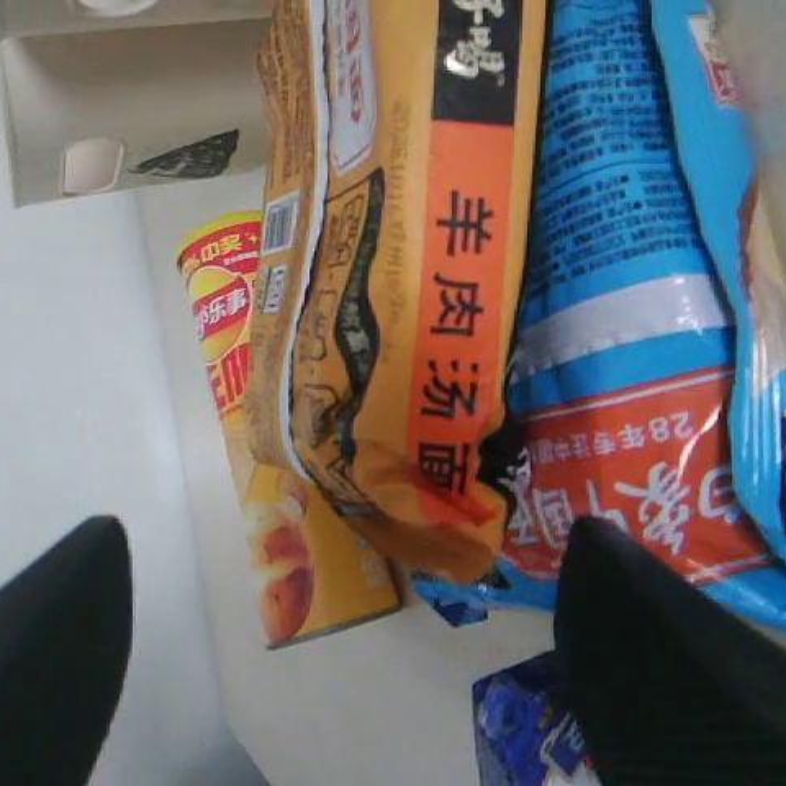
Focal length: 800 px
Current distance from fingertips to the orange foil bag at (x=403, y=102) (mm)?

86 millimetres from the fingertips.

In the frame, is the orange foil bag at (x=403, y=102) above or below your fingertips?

The orange foil bag at (x=403, y=102) appears above the fingertips in the frame.

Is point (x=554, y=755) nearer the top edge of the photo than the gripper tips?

No.

